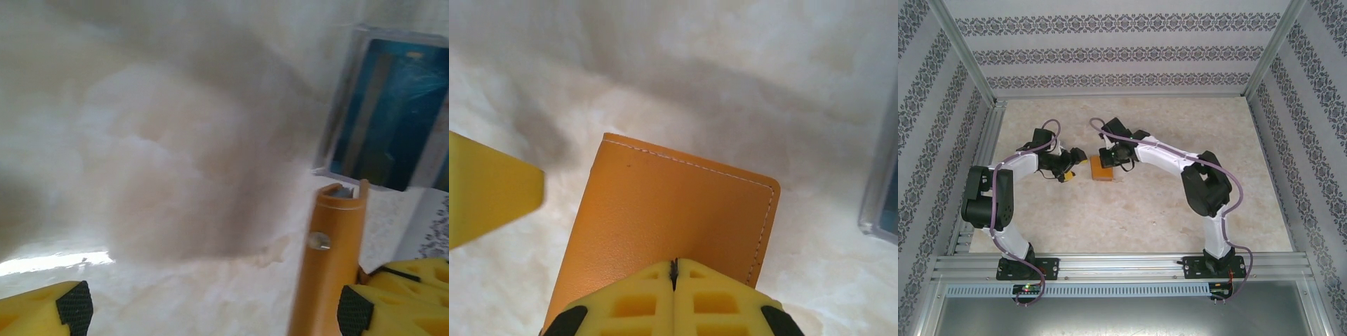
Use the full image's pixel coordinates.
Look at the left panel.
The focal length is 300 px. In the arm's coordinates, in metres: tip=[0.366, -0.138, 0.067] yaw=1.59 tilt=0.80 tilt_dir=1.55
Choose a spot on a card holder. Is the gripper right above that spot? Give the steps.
Card holder: pixel (395, 112)
Spot straight below the gripper: (125, 228)
Error right in the picture: about 0.180 m
Error up in the picture: about 0.025 m
Picture right, in the arm's axes = (cos(yaw), sin(yaw)) = (cos(1.59), sin(1.59)) = (-0.019, 1.000)
Picture up, in the arm's axes = (-sin(yaw), cos(yaw)) = (-1.000, -0.019)
Move = error right * picture right + error up * picture up = 0.180 * (-0.019, 1.000) + 0.025 * (-1.000, -0.019) = (-0.028, 0.180) m
Target = tip + move = (0.366, -0.138) + (-0.028, 0.180) = (0.338, 0.042) m
Length of the move = sqrt((-0.028)^2 + 0.180^2) = 0.182 m
Lined up (within 0.02 m)? 0.182 >= 0.02, so no
